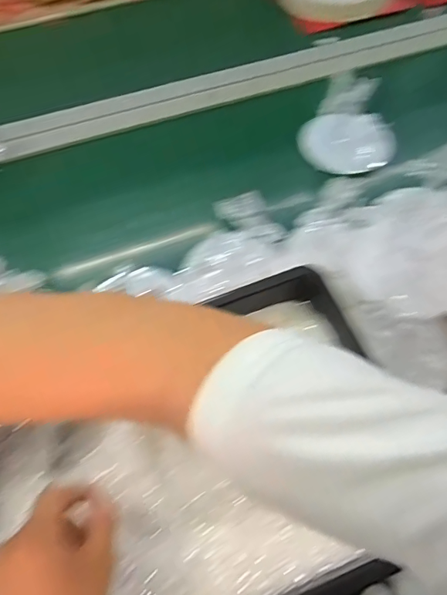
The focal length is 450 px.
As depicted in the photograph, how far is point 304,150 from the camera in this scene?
27.36 inches

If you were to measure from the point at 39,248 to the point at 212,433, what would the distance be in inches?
31.89

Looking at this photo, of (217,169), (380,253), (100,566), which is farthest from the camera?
(217,169)

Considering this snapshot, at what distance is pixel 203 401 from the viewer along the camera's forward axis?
0.211 m

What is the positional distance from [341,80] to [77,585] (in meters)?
0.652

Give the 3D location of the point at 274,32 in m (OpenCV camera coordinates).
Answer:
(0.136, -0.711, 1.154)

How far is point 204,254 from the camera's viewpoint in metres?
0.574

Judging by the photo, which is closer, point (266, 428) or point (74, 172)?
point (266, 428)

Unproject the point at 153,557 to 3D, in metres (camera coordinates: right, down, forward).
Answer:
(-0.062, 0.232, 0.414)

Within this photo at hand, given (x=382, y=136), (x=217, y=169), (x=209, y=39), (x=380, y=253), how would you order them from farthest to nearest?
(x=209, y=39), (x=217, y=169), (x=382, y=136), (x=380, y=253)

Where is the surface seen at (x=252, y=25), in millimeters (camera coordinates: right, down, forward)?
(76, -725, 1144)

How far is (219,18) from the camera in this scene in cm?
112.6

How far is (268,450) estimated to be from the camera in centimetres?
19.5

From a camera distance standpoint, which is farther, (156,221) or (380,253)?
(156,221)

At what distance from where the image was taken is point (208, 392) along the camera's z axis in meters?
0.211

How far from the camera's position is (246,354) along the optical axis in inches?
8.56

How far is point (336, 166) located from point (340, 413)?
1.848 ft

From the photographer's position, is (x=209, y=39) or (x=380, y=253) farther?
(x=209, y=39)

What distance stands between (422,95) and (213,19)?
61.5 cm

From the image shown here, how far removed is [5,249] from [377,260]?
2.351 feet

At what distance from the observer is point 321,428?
0.190 metres

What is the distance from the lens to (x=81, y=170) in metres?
0.866

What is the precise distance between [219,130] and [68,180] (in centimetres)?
31.3
